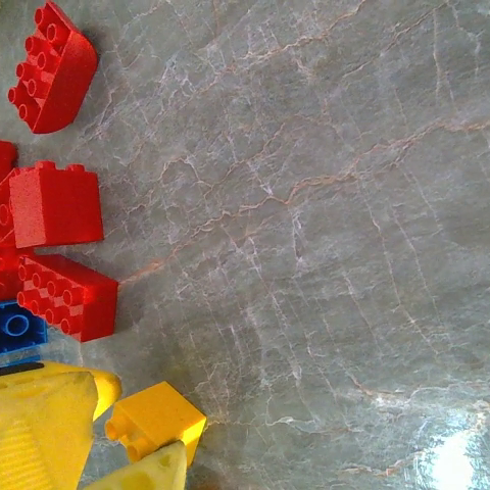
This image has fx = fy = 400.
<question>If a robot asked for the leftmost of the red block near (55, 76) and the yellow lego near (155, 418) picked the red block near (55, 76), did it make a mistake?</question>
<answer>no</answer>
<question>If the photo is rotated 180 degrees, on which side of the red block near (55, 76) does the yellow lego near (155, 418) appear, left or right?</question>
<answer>left</answer>
